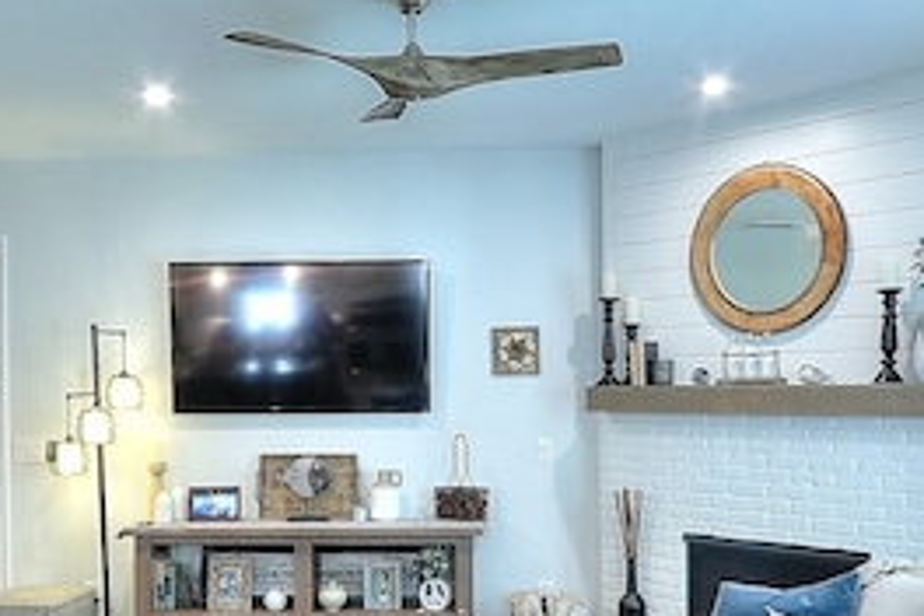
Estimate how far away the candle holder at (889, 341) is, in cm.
421.1
